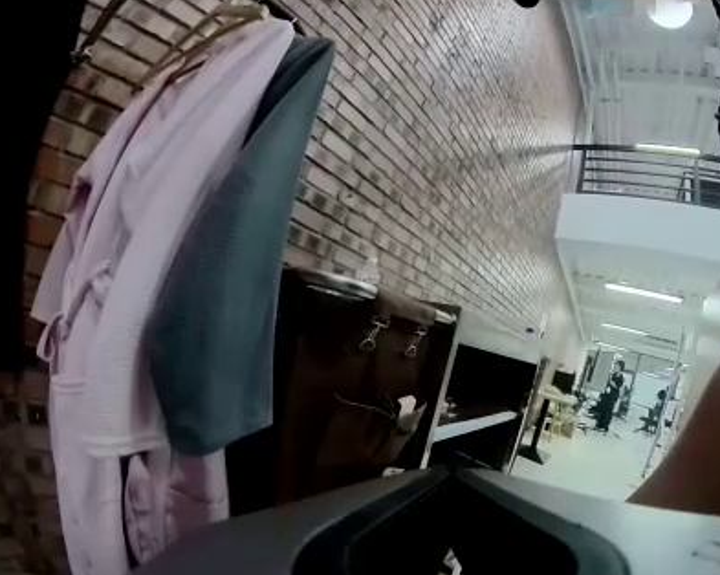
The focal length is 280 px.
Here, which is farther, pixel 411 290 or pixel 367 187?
pixel 411 290

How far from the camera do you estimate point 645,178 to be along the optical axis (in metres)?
2.16

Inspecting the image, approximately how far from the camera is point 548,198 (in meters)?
2.33

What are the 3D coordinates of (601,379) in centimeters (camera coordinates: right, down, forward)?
(405.2, 149.2, 332.4)

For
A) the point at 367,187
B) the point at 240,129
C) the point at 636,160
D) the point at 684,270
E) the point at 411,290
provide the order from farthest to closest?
the point at 636,160, the point at 684,270, the point at 411,290, the point at 367,187, the point at 240,129

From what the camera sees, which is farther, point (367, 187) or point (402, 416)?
point (367, 187)

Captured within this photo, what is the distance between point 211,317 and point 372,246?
783 millimetres

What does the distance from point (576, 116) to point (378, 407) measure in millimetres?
4639

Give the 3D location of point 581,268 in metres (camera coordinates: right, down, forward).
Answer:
(3.062, -0.400, 3.111)

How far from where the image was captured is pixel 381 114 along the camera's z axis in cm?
94.9

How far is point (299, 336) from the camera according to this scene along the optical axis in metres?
0.44

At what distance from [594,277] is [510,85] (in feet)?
10.50

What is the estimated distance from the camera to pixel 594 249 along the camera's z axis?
8.095 ft

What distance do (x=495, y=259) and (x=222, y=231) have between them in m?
1.76

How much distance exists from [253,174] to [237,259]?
3.40 inches

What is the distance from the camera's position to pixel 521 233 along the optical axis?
1.96 metres

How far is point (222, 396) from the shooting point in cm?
27.4

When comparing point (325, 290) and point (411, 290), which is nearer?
point (325, 290)

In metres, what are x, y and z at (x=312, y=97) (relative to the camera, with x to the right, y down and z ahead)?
(-0.067, -0.225, 0.320)

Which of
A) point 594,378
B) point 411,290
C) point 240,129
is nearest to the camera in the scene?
point 240,129

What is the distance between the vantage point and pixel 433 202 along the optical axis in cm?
119.8

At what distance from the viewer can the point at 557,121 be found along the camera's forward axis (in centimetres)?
230.9

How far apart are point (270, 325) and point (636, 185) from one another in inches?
159.05
